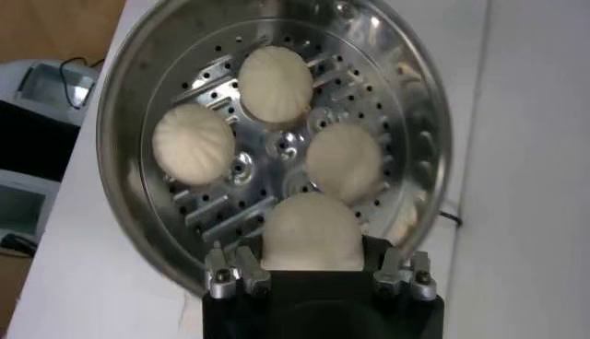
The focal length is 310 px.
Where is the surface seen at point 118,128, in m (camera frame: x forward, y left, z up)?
(0.252, 0.149, 0.037)

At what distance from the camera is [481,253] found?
435mm

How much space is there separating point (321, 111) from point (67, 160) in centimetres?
87.7

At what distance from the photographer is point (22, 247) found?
0.912 metres

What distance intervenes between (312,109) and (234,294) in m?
0.226

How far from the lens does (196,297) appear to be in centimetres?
23.1

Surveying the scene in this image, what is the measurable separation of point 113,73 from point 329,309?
0.240 meters

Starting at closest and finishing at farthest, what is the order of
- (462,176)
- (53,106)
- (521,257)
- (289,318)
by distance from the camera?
(289,318) < (521,257) < (462,176) < (53,106)

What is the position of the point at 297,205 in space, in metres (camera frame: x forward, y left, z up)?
(0.236, 0.001, -0.025)

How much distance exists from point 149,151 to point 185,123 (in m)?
0.064

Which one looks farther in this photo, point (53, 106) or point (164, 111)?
point (53, 106)

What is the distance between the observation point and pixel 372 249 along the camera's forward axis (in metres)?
0.216

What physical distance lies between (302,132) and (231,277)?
202mm

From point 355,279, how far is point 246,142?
20.0 centimetres

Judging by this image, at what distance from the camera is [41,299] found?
1.346 feet

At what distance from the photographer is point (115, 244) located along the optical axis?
0.430 metres

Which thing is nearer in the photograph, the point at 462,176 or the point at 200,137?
the point at 200,137

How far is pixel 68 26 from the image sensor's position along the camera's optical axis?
1216mm

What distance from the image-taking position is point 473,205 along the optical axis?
47.7cm

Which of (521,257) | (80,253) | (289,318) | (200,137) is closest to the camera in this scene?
(289,318)

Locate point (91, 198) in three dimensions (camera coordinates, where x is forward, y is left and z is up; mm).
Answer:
(436, 297, -37)

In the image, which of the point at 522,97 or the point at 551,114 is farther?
the point at 522,97

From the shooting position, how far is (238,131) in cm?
32.0
